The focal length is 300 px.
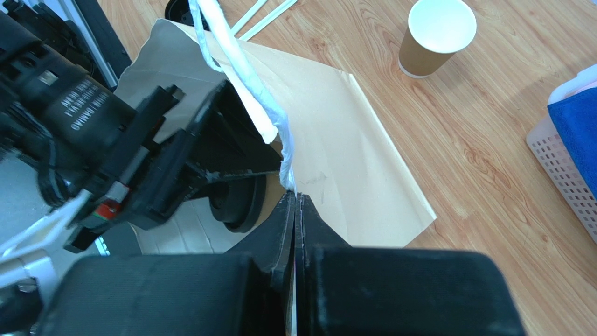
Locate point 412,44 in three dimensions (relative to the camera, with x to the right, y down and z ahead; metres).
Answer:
(0.160, -0.166, 0.406)

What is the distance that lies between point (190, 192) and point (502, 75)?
0.524m

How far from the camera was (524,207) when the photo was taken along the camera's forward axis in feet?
1.405

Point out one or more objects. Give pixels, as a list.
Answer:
- paper bag (350,160)

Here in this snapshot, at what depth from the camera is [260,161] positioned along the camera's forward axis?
21.5cm

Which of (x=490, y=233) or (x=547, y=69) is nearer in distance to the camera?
(x=490, y=233)

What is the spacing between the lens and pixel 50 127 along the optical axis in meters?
0.147

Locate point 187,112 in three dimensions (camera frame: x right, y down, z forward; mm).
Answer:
(-71, -36, 198)

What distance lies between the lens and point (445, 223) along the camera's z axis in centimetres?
42.5

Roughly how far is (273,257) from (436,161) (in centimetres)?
43.1

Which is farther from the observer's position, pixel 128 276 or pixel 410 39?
pixel 410 39

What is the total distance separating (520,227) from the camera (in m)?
0.422

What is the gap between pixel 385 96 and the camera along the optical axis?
470mm

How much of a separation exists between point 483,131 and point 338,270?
1.681ft

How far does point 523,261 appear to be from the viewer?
16.20 inches

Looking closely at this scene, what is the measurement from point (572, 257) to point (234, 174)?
0.491 metres

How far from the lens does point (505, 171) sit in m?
0.440

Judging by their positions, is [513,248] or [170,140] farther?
[513,248]
